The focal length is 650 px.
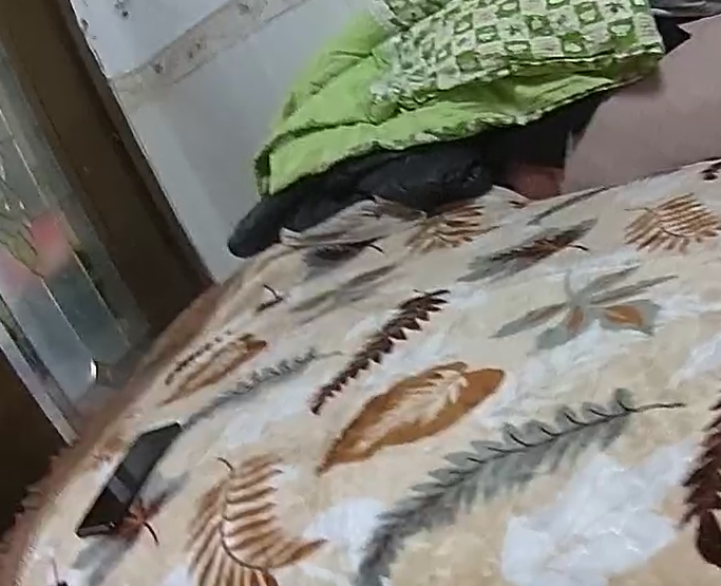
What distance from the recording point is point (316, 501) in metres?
0.470

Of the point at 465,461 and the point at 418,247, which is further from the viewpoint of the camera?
the point at 418,247

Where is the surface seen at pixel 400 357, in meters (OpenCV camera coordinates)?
(0.039, 0.063, 0.634)

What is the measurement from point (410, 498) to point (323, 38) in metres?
1.155

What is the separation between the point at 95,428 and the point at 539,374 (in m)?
0.694

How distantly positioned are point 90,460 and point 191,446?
221mm

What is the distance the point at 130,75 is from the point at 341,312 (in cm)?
112.3

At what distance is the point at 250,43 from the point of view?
1.413 m

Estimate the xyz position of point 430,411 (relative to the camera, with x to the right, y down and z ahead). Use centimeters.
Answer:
(5.5, 9.4, 50.7)

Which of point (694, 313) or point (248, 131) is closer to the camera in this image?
point (694, 313)

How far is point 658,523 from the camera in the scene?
305 mm

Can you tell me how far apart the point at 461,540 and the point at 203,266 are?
136.8 centimetres

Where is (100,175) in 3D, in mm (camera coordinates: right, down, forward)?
(-628, -301, 1462)

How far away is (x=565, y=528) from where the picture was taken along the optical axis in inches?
13.23

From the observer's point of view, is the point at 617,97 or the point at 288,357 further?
the point at 617,97

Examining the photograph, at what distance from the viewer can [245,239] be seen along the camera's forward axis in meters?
1.157

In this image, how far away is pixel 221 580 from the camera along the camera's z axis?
1.513 ft

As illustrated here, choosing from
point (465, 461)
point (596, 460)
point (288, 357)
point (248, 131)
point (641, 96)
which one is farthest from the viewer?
point (248, 131)

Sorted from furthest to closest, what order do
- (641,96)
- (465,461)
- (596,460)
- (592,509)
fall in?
1. (641,96)
2. (465,461)
3. (596,460)
4. (592,509)

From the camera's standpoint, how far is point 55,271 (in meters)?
1.309

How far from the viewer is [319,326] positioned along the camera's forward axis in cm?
79.2

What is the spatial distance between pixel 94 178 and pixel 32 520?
904 mm

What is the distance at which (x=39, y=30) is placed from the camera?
136.1 centimetres
